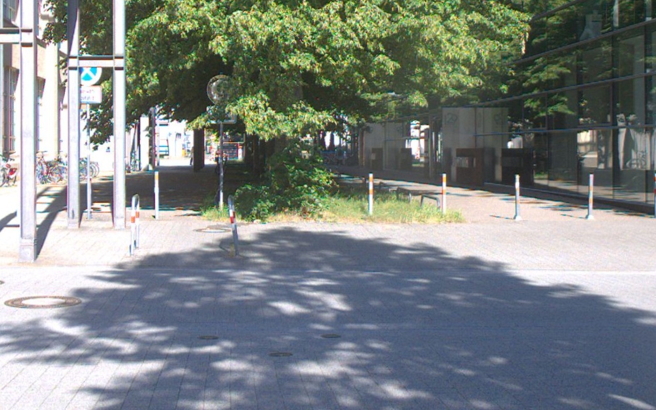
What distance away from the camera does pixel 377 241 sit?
1752 cm

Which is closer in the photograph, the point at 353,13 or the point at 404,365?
the point at 404,365

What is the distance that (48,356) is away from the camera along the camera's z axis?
25.2 feet

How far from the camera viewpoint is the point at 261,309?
33.8ft

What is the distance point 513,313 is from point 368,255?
18.5ft

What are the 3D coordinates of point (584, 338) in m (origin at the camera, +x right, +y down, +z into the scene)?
(2.17, 1.07, 8.85)

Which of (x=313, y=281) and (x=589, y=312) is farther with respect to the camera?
(x=313, y=281)

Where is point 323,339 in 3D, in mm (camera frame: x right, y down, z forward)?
(-41, 1078, 8671)

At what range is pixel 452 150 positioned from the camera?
3872 cm

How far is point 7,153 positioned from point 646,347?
38.4 metres

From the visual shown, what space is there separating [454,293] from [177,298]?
3133 millimetres

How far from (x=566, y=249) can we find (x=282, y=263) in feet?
16.0

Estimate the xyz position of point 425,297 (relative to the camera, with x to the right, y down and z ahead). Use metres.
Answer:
(1.06, 0.96, 11.27)

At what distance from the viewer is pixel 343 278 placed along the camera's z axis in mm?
13010

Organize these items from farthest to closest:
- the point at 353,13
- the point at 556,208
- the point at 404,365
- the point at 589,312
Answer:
the point at 556,208 > the point at 353,13 > the point at 589,312 > the point at 404,365

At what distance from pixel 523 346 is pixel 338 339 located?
59.2 inches

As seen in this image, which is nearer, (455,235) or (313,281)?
(313,281)

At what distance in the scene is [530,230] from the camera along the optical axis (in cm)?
1914

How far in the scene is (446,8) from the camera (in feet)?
78.8

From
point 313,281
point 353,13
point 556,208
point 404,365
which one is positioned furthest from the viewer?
point 556,208

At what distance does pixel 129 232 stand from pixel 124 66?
2.96 m

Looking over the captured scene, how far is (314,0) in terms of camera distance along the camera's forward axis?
18261 millimetres

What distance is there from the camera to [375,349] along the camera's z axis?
8.19m
